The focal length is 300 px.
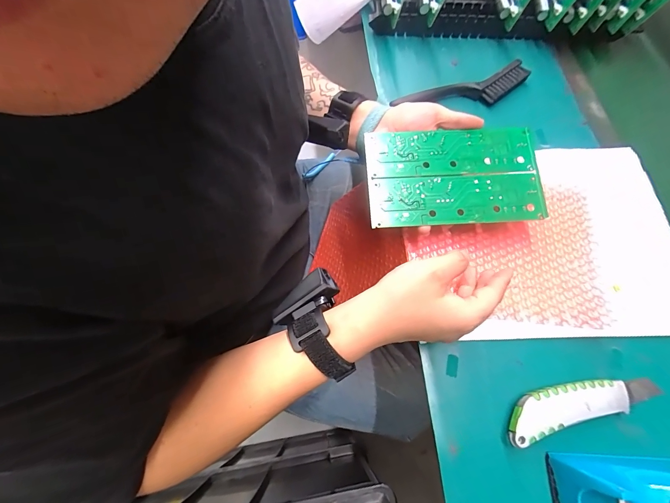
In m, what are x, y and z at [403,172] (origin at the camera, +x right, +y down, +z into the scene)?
(0.078, -0.090, 0.343)

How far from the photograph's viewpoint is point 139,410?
0.202m

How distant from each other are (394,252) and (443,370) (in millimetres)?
141

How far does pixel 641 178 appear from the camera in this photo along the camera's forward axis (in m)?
0.406

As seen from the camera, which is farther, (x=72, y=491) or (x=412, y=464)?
(x=412, y=464)

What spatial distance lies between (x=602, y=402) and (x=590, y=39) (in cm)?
57.2

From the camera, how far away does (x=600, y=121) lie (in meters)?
0.450

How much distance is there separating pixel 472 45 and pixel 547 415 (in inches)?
22.10

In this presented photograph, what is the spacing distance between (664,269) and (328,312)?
0.450m

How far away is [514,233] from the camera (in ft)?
1.202

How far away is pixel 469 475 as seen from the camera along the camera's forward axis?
0.914 feet

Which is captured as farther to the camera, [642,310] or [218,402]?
[642,310]

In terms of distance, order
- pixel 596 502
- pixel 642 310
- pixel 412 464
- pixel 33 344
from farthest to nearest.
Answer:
pixel 412 464 > pixel 642 310 > pixel 596 502 > pixel 33 344

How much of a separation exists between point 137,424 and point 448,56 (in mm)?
617

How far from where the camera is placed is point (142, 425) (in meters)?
0.209

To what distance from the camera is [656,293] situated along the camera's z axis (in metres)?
0.401

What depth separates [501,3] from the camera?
481 mm

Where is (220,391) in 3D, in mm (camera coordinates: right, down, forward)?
(-94, 114, 247)

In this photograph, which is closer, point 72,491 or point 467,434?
point 72,491

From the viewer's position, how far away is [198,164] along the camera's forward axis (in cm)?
17.8

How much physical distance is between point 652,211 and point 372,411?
1.557ft

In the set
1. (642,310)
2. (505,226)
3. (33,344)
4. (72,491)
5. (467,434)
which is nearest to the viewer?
(33,344)

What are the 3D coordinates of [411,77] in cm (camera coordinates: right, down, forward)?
(12.1, -27.2, 47.3)
